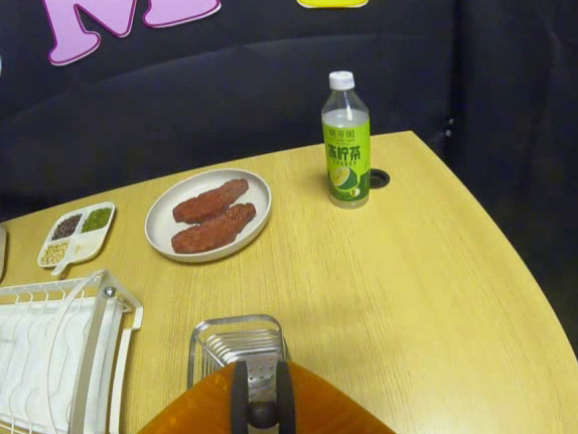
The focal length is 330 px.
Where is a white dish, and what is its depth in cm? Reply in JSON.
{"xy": [164, 227], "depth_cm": 51.2}
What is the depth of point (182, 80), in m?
0.570
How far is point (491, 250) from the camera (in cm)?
35.6
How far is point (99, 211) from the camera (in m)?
0.581
